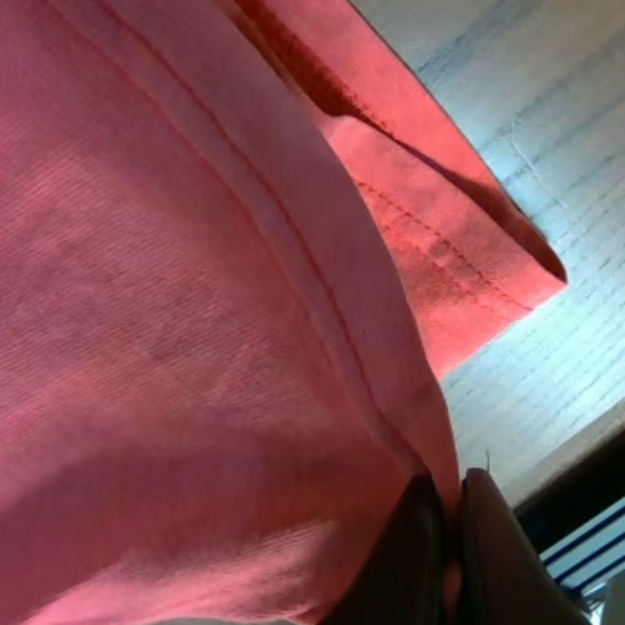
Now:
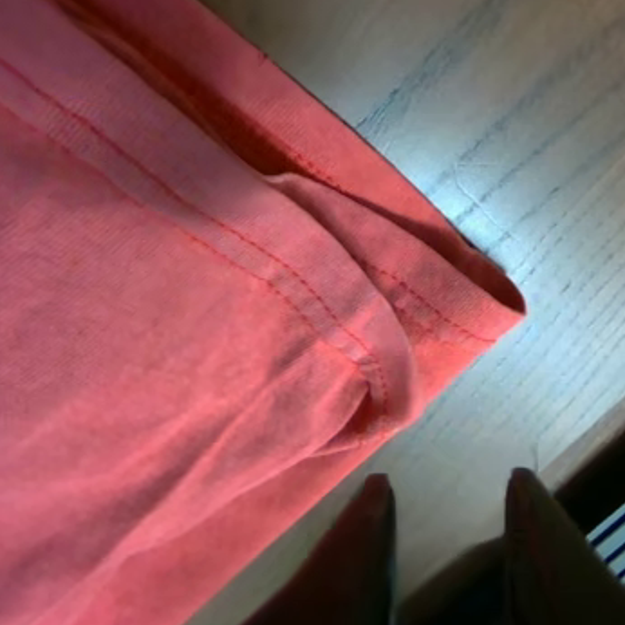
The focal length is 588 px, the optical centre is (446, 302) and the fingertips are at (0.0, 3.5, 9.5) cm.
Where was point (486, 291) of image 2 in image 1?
[531, 256]
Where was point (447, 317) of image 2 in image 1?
[488, 279]
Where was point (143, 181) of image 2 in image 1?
[194, 112]
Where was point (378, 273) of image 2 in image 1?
[422, 228]
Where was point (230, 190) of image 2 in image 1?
[283, 129]
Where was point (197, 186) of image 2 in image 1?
[250, 123]
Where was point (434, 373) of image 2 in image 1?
[467, 337]
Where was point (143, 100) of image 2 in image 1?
[205, 20]
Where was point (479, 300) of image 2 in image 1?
[523, 265]
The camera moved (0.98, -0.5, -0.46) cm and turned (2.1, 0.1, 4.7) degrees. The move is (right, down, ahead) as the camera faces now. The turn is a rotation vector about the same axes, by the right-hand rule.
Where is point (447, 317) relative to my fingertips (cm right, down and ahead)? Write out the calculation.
Same point in image 1: (488, 279)
Lens distortion: small
With the camera's turn undone = (488, 279) rotated by (-2.1, -0.1, -4.7) degrees = (486, 297)
Parallax in x = 486 - 447 = 39 px
Pixels from centre = 486 - 446 = 40 px
Depth = (focal length * move right - pixels from centre * move ahead) / parallax = (588 * 0.98 - 40 * (-0.46)) / 39 = (576.24 - (-18.4)) / 39 = 594.64 / 39 = 15.2 cm
Right of the camera = (x - centre x) * depth / focal length = (447 - 446) * 15.2 / 588 = 0.0 cm
Down from the camera = (y - centre y) * depth / focal length = (317 - 302) * 15.2 / 588 = 0.4 cm
From the fingertips = (right, down, depth) - fingertips = (0.0, 0.4, 15.2) - (0.0, 3.5, 9.5) = (0.0, -3.1, 5.7) cm
If I closed now, would that point be between the fingertips? no
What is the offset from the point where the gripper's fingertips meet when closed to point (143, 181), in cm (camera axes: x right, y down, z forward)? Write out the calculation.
Same point in image 1: (194, 112)
Lens distortion: small
With the camera's turn undone = (194, 112) rotated by (-2.1, -0.1, -4.7) degrees = (182, 156)
Parallax in x = 182 - 143 = 39 px
Pixels from centre = 182 - 446 = -264 px
Depth = (focal length * move right - pixels from centre * move ahead) / parallax = (588 * 0.98 - (-264) * (-0.46)) / 39 = (576.24 - 121.44) / 39 = 454.8 / 39 = 11.7 cm
Right of the camera = (x - centre x) * depth / focal length = (143 - 446) * 11.7 / 588 = -6.0 cm
Down from the camera = (y - centre y) * depth / focal length = (181 - 302) * 11.7 / 588 = -2.4 cm
From the fingertips = (right, down, depth) - fingertips = (-6.0, -2.4, 11.7) - (0.0, 3.5, 9.5) = (-6.0, -5.9, 2.2) cm
If I closed now, would that point be between the fingertips? no
